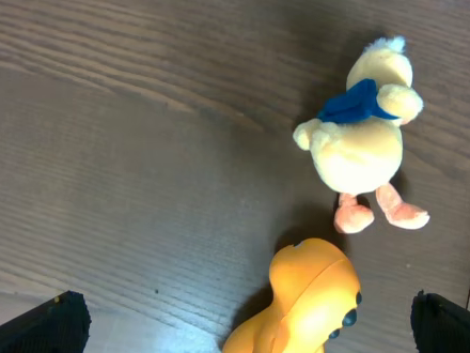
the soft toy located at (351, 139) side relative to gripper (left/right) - Right
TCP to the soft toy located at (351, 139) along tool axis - 6.3 inches
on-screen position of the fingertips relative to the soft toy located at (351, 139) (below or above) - Below
